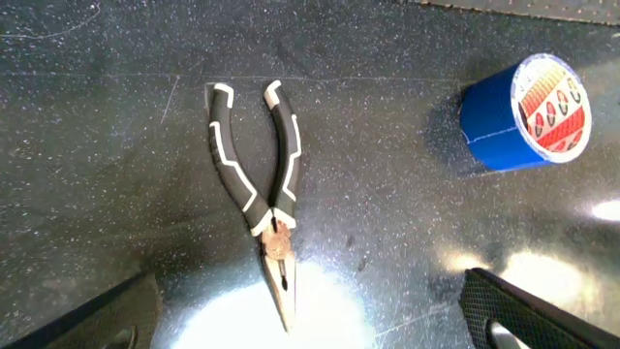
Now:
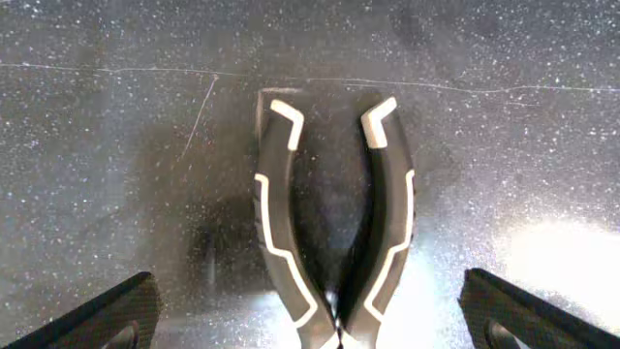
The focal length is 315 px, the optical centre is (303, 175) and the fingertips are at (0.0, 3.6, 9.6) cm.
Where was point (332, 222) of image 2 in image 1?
[257, 154]
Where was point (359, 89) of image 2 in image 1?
[261, 81]
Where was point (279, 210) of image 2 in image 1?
[227, 141]
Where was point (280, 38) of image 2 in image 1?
[213, 56]
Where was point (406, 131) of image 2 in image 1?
[289, 101]
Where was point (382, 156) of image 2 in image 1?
[278, 109]
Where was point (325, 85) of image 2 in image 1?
[241, 80]
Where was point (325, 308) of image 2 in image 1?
[261, 197]
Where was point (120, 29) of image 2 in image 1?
[116, 53]
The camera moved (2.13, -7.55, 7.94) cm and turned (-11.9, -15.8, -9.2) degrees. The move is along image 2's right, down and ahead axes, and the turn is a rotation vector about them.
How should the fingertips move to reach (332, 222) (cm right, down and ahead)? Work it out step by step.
In image 1: (257, 154)
Lens distortion: small
Without the rotation = (257, 154) rotated by (11.9, 15.8, 9.2) degrees = (354, 86)
Parallax in y = 86 - 222 = -136 px
Pixels from centre = 86 - 175 = -89 px
Depth = (focal length · move down - pixels from centre · move ahead) / parallax = (315 · (-7.55) - (-89) · 7.94) / (-136) = (-2378.25 - (-706.66)) / (-136) = -1671.59 / (-136) = 12.3 cm
Right of the camera = (x - centre x) · depth / focal length = (332 - 303) · 12.3 / 315 = 1.1 cm
Down from the camera = (y - centre y) · depth / focal length = (222 - 175) · 12.3 / 315 = 1.8 cm
Offset = (right, down, depth) - fingertips = (1.1, 1.8, 12.3) - (0.0, 3.6, 9.6) = (1.1, -1.8, 2.7) cm
Would closing now pinch that exact spot? no
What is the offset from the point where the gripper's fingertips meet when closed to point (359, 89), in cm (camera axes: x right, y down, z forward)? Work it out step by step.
In image 1: (261, 81)
Lens distortion: small
Without the rotation = (261, 81) rotated by (11.9, 15.8, 9.2) degrees = (371, 4)
Parallax in y = 4 - 89 = -85 px
Pixels from centre = 4 - 175 = -171 px
Depth = (focal length · move down - pixels from centre · move ahead) / parallax = (315 · (-7.55) - (-171) · 7.94) / (-85) = (-2378.25 - (-1357.74)) / (-85) = -1020.51 / (-85) = 12.0 cm
Right of the camera = (x - centre x) · depth / focal length = (359 - 303) · 12.0 / 315 = 2.1 cm
Down from the camera = (y - centre y) · depth / focal length = (89 - 175) · 12.0 / 315 = -3.3 cm
Offset = (right, down, depth) - fingertips = (2.1, -3.3, 12.0) - (0.0, 3.6, 9.6) = (2.1, -6.9, 2.4) cm
Would closing now pinch that exact spot? no
